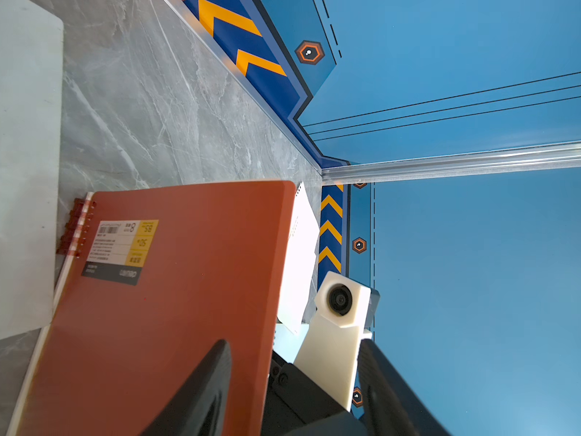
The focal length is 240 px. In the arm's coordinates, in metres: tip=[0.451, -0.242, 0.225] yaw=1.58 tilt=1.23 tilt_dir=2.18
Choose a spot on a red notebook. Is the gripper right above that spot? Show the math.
Red notebook: pixel (174, 280)
Where the gripper would land: (38, 300)
Error right in the image ~ 0.016 m
Error up in the image ~ 0.019 m
Image right, in the arm's axes = (cos(yaw), sin(yaw)) = (cos(1.58), sin(1.58)) = (-0.009, 1.000)
Image up, in the arm's axes = (-sin(yaw), cos(yaw)) = (-1.000, -0.009)
Move = error right * image right + error up * image up = 0.016 * (-0.009, 1.000) + 0.019 * (-1.000, -0.009) = (-0.019, 0.016) m
New position = tip + move = (0.451, -0.242) + (-0.019, 0.016) = (0.432, -0.226) m
Length of the move = sqrt((-0.019)**2 + 0.016**2) = 0.025 m
Lined up (within 0.02 m)? 0.025 >= 0.02, so no
